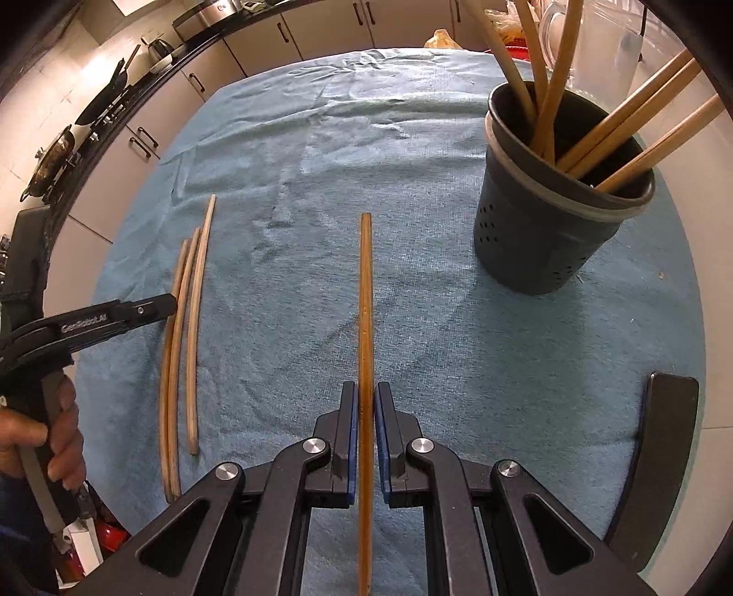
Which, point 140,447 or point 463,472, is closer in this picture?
point 463,472

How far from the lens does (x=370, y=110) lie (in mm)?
231

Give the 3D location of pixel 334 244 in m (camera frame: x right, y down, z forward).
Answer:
(-0.019, -0.051, 0.192)

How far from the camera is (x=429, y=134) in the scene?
0.673ft

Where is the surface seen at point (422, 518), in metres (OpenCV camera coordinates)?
(0.035, 0.116, 0.129)

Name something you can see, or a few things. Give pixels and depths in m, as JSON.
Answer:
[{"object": "single chopstick", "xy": [365, 298], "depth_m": 0.132}, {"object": "dark holder", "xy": [550, 220], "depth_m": 0.088}]

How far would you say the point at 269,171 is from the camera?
23.4 cm

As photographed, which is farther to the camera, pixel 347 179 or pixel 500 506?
pixel 347 179

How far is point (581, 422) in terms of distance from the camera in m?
0.12

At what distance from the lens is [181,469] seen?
0.17 metres

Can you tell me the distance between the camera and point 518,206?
98 millimetres

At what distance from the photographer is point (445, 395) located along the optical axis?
0.15 metres

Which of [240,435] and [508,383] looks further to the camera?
[240,435]

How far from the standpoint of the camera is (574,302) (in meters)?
0.14

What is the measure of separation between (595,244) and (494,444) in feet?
0.38

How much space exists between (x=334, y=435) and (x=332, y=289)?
0.11m

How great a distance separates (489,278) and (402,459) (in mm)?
129

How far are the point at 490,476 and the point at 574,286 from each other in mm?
147
